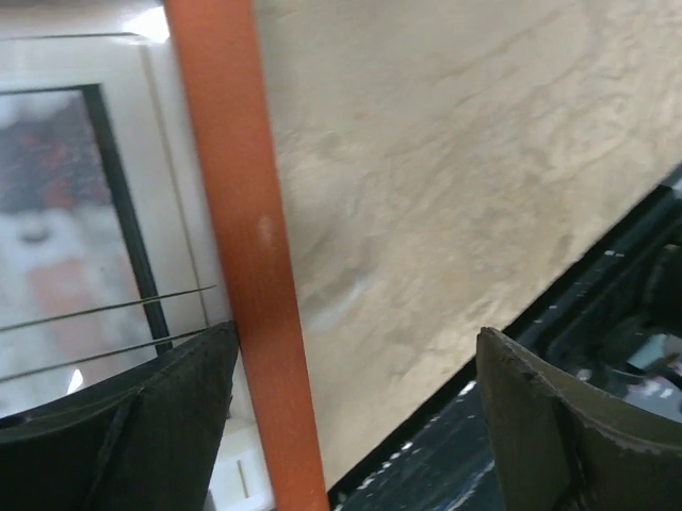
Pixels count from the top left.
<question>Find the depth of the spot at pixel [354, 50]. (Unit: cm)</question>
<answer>15.1</answer>
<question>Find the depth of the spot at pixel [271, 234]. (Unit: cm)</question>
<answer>15.1</answer>
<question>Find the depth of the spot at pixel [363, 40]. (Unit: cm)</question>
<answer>15.1</answer>
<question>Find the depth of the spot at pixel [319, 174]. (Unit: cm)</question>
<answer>16.0</answer>
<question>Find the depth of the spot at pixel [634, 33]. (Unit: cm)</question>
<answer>19.9</answer>
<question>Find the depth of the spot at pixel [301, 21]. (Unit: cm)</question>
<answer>14.1</answer>
